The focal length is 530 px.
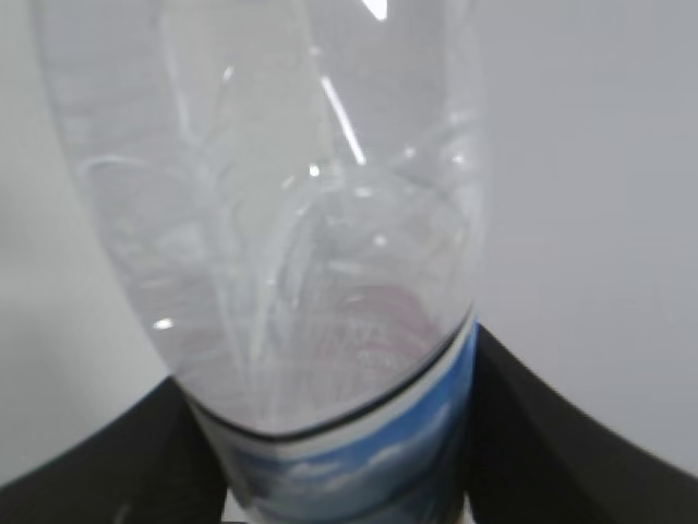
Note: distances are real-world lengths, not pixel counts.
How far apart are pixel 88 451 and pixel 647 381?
31.7 centimetres

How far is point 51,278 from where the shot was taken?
0.19m

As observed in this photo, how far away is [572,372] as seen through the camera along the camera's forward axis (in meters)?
0.30

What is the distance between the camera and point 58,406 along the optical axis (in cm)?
18.6

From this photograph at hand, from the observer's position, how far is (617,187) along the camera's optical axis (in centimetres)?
28.3

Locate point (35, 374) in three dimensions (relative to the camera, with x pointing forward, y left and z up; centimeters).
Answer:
(17.6, 10.3, -4.3)

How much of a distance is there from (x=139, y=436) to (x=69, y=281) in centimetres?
14.2

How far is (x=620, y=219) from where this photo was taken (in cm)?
28.7

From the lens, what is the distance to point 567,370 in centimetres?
30.5

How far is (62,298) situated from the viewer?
0.633 ft

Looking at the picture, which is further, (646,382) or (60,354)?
(646,382)

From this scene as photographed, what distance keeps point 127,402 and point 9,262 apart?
0.267ft

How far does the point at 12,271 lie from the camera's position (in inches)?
6.81

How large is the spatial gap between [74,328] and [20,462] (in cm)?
4.8

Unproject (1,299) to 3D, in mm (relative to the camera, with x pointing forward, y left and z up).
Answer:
(168, 109, -18)

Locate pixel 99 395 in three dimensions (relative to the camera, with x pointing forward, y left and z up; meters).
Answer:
(0.208, 0.097, -0.059)

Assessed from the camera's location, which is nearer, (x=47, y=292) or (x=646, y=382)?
(x=47, y=292)

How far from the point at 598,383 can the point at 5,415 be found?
28.7cm

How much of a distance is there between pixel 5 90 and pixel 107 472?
0.16 metres

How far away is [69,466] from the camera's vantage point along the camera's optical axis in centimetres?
7.0
